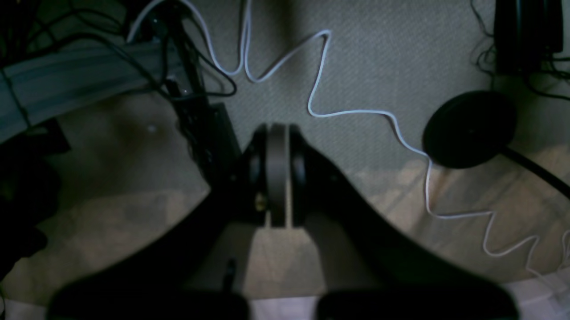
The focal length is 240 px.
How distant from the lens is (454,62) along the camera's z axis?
495mm

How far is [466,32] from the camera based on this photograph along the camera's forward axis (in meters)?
0.47

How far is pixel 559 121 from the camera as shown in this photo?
56.6cm

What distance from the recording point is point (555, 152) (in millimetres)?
603

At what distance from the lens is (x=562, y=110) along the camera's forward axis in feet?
1.82

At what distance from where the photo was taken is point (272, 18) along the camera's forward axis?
463 mm
